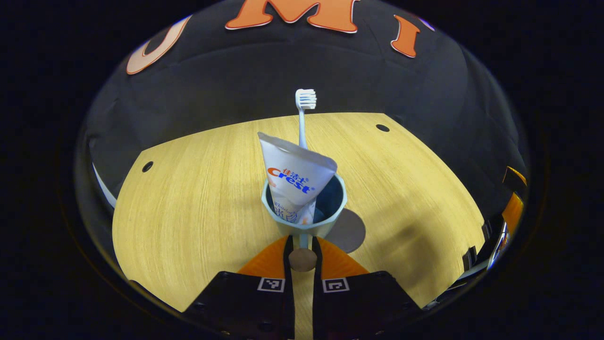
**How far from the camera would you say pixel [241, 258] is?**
7.3 inches

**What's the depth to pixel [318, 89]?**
17.3 inches

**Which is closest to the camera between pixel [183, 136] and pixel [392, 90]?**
pixel [183, 136]

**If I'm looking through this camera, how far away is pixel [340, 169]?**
13.1 inches

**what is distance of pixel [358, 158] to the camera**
14.3 inches

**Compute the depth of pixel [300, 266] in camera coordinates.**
3.9 inches

